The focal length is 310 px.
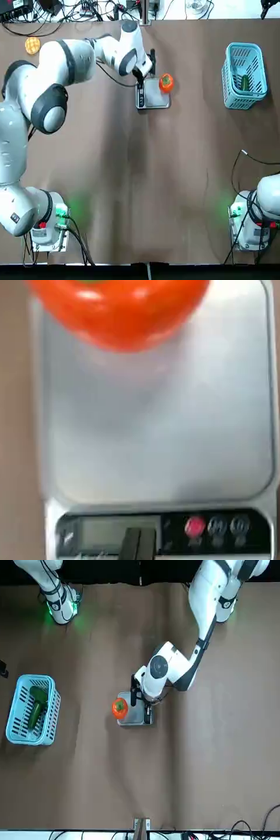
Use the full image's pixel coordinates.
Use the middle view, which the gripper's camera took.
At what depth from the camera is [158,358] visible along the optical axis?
19.4 cm

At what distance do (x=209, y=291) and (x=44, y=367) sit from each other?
11.0cm

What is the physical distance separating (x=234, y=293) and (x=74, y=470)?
14.5 cm

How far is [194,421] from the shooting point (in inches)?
7.50

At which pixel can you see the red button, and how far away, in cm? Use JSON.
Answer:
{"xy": [194, 526], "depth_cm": 20.0}

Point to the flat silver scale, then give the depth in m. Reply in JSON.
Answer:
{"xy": [157, 420], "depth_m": 0.192}

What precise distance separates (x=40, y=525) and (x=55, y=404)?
0.307ft

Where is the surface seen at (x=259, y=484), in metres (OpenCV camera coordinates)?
(0.073, 0.040, 0.185)

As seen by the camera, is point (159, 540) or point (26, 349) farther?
point (26, 349)

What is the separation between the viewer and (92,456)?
192 mm

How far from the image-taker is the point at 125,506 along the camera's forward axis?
0.191m

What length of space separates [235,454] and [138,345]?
8.8 cm

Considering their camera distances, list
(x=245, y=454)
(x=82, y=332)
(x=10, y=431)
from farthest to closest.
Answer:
(x=10, y=431) > (x=245, y=454) > (x=82, y=332)

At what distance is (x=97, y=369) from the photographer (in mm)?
195

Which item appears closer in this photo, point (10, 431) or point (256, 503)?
point (256, 503)

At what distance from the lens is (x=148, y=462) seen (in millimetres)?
191

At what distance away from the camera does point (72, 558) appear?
0.675 feet

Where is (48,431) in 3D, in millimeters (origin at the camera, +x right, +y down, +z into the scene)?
(-55, 7, 194)

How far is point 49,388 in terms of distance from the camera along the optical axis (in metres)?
0.195
